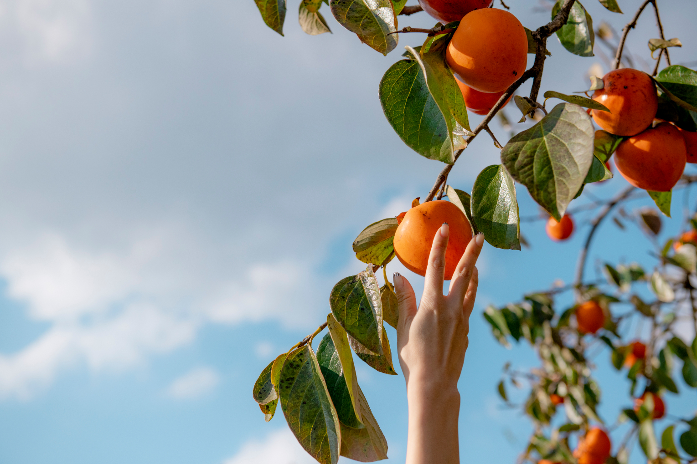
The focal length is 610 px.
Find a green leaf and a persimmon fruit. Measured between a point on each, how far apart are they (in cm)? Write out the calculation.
Green leaf: pixel (553, 156), depth ≈ 51.3 cm
Persimmon fruit: pixel (488, 50), depth ≈ 56.1 cm
Gap across the image ≈ 11.2 cm
Depth gap = 56.1 − 51.3 = 4.8 cm
Straight-line distance = √(gap across the image² + depth gap²) = √(11.2² + 4.8²) = 12.2 cm
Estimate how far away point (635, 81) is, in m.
0.681
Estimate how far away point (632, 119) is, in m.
0.678
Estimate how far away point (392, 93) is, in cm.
60.0
